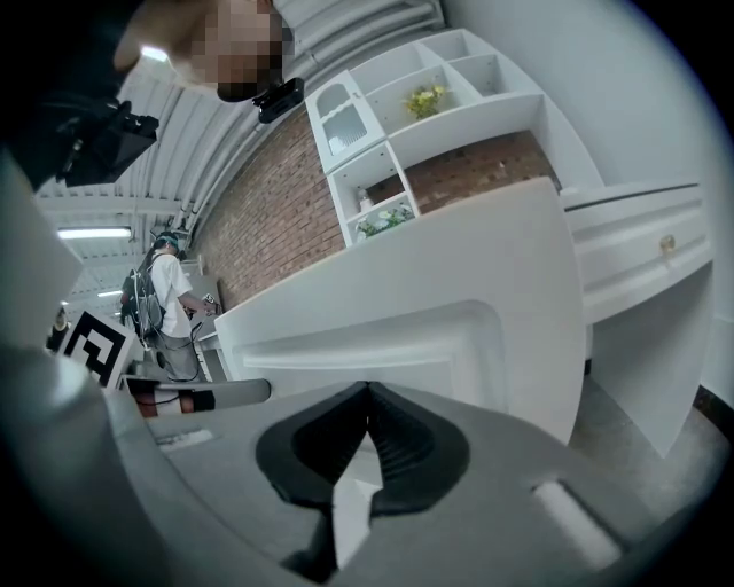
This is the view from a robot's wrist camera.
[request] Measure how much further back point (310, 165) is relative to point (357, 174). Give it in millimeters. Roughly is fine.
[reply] 365 millimetres
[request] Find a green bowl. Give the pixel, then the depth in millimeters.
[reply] not in view
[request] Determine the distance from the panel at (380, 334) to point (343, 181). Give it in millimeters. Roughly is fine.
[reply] 820 millimetres
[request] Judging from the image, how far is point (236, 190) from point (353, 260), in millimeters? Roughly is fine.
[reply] 2323 millimetres
